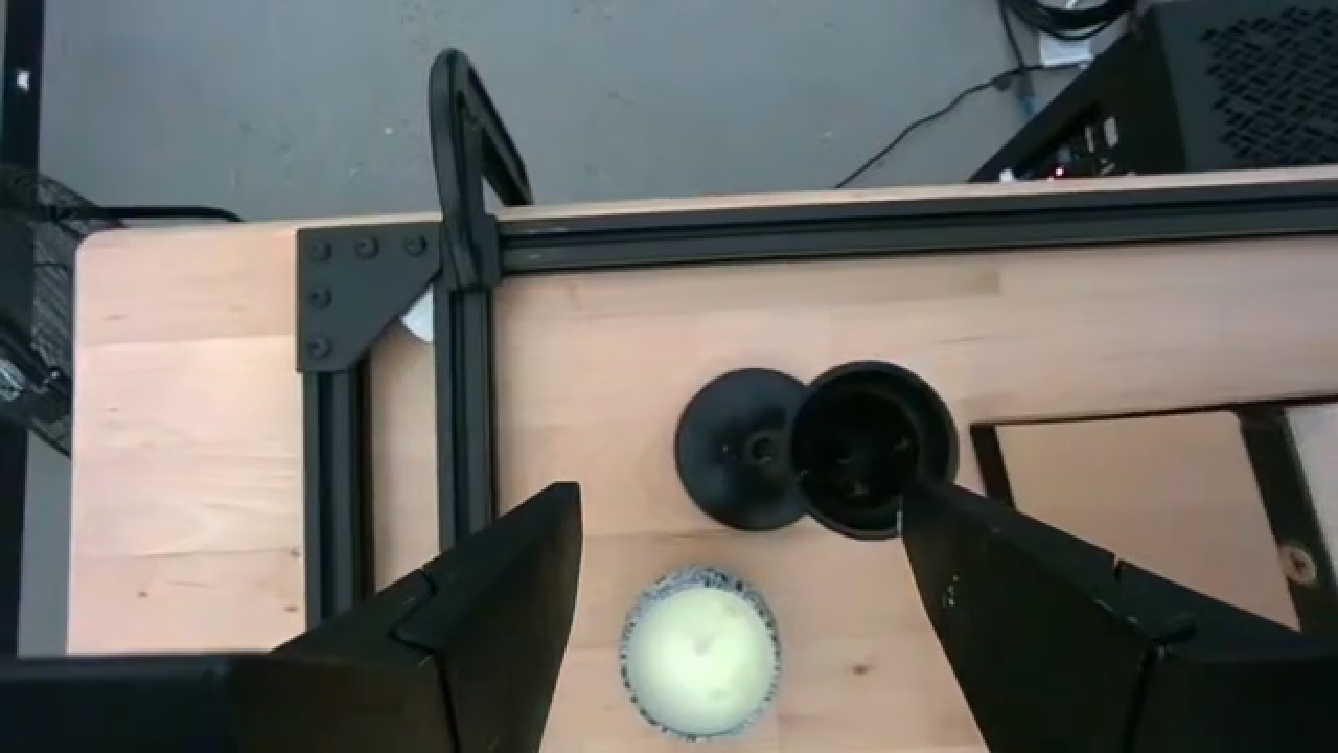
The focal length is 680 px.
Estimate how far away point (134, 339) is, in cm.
29.4
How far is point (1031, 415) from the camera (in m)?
0.284
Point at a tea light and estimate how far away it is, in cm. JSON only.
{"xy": [699, 655], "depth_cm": 25.2}
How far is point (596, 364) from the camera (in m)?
0.290
